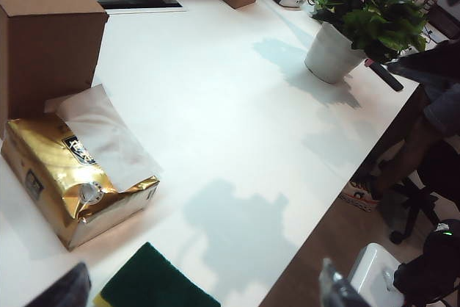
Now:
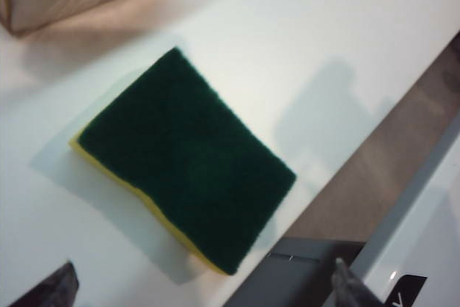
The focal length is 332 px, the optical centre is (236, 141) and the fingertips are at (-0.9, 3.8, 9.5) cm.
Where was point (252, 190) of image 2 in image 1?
out of view
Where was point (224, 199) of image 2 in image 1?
out of view
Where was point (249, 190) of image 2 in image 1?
out of view
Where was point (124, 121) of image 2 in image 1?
[121, 282]
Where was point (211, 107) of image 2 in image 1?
[167, 270]
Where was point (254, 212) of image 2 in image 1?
out of view
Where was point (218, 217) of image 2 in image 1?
out of view
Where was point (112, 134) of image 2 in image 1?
[116, 289]
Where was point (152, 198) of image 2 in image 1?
out of view
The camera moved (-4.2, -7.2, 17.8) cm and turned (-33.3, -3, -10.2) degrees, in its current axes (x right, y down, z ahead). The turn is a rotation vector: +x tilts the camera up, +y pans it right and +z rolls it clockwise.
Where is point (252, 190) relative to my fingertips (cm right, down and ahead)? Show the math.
In image 1: out of view, so can't triangulate
Depth ~ 18.1 cm
Right of the camera = (x - centre x) * depth / focal length = (252 - 236) * 18.1 / 332 = 0.9 cm
Down from the camera = (y - centre y) * depth / focal length = (190 - 141) * 18.1 / 332 = 2.7 cm
Offset = (right, down, depth) - fingertips = (0.9, 2.7, 18.1) - (-0.9, 3.8, 9.5) = (1.8, -1.1, 8.6) cm
Between the fingers? no
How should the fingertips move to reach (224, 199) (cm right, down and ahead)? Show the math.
In image 1: out of view, so can't triangulate
Depth ~ 17.3 cm
Right of the camera = (x - centre x) * depth / focal length = (224 - 236) * 17.3 / 332 = -0.6 cm
Down from the camera = (y - centre y) * depth / focal length = (199 - 141) * 17.3 / 332 = 3.0 cm
Offset = (right, down, depth) - fingertips = (-0.6, 3.0, 17.3) - (-0.9, 3.8, 9.5) = (0.3, -0.8, 7.8) cm
Between the fingers? no
